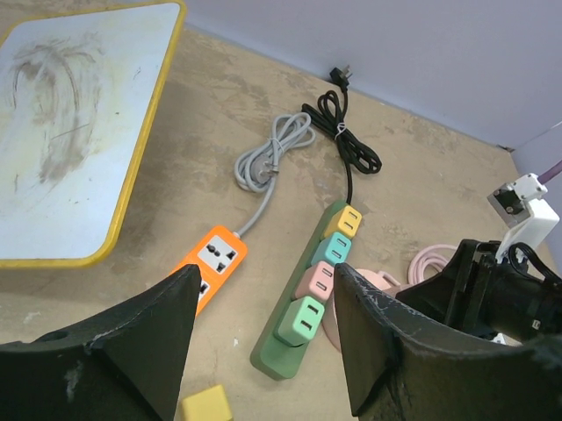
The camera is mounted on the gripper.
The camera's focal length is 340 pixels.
What's the range from the camera to the orange strip at (215, 258)? Answer in centimeters. No need to be exact.
Somewhere near 37 cm.
For this image, is the spot at (450, 313) less than 10 cm away from the camera? Yes or no?
no
So which is further, the spot at (284, 390) or the spot at (513, 332)?
the spot at (284, 390)
Checking: how far is the orange strip at (215, 258) from the spot at (513, 104)? Answer in centimeters. No need to be exact.
Around 76 cm.
Work out how much farther the spot at (513, 104) lies from the camera than the spot at (336, 114) does. Answer in centimeters. No need to be exact.
18 cm, approximately.
